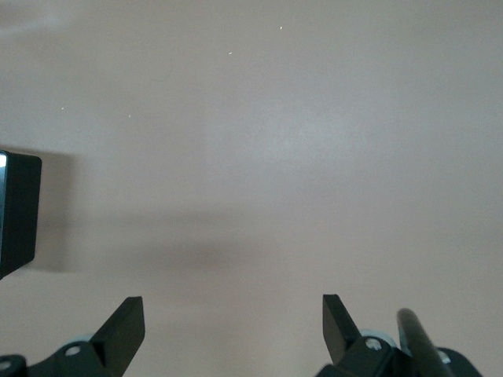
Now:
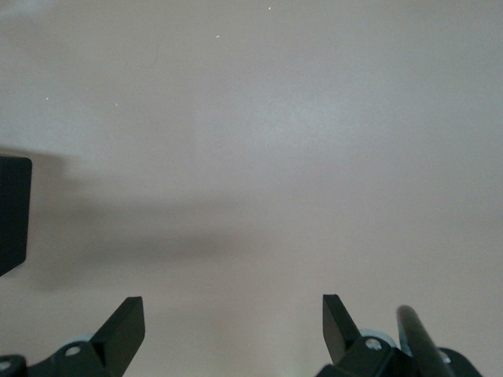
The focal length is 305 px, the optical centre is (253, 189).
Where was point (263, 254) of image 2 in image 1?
[266, 265]
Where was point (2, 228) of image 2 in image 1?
[12, 229]
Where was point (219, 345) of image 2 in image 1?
[218, 355]
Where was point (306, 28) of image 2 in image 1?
[317, 47]
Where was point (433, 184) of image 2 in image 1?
[436, 202]
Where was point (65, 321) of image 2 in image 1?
[66, 324]
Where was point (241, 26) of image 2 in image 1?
[255, 42]
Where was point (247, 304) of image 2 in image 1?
[248, 314]
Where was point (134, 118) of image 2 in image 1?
[146, 127]
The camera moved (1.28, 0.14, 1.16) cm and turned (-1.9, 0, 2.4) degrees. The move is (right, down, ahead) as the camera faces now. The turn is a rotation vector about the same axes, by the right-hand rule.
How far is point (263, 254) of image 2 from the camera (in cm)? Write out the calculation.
In image 1: (266, 265)
Lens distortion: small
With the camera's turn undone = (266, 265) rotated by (1.9, 0, -2.4) degrees = (269, 254)
Shift in x = 269 - 263 = 6 px, too small to triangulate
Depth by eye ≈ 63.7 cm
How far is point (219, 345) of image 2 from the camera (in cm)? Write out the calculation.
In image 1: (218, 355)
Lens distortion: small
With the camera's turn undone = (218, 355) rotated by (1.9, 0, -2.4) degrees = (225, 343)
Shift in x = 225 - 219 = 6 px, too small to triangulate
Depth by eye ≈ 66.2 cm
